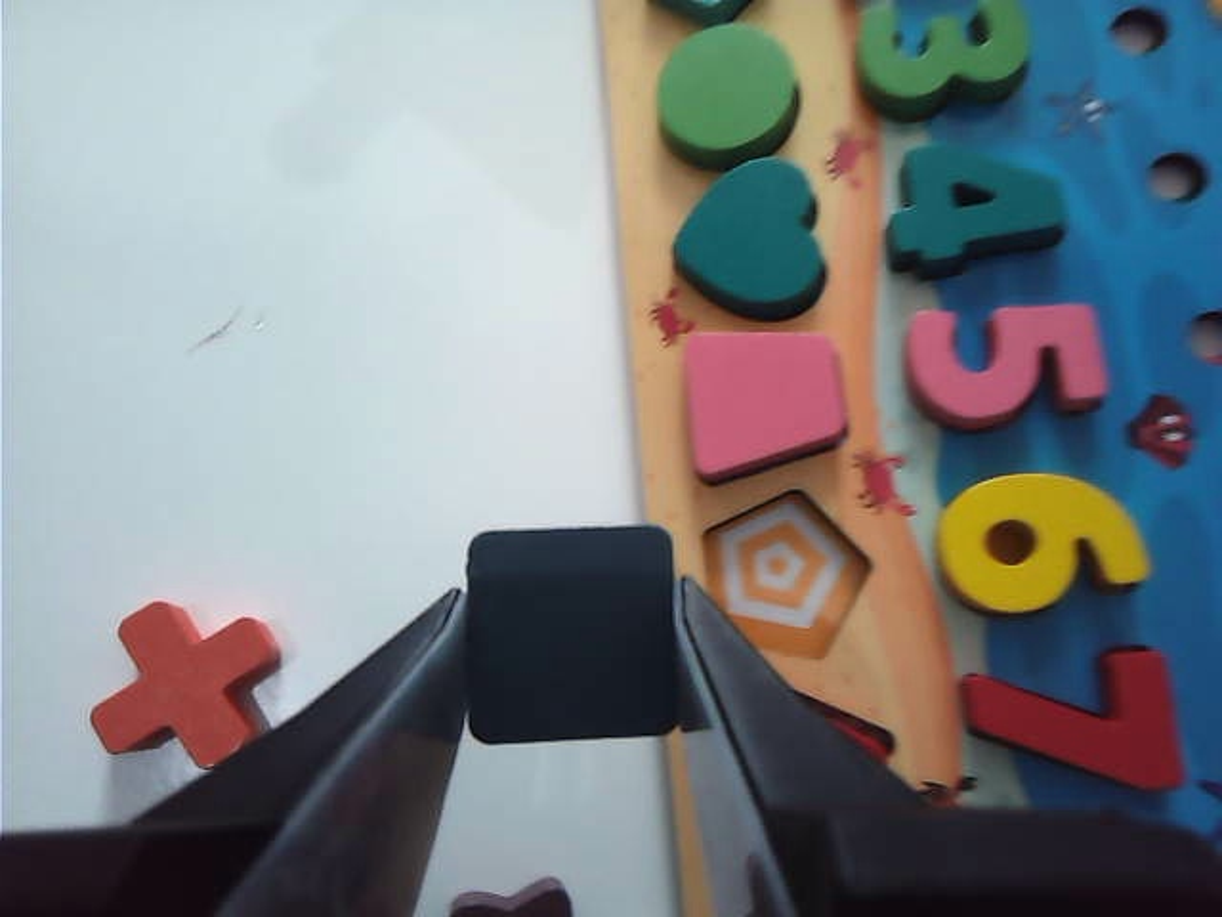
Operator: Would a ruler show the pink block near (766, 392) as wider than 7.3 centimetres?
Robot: No.
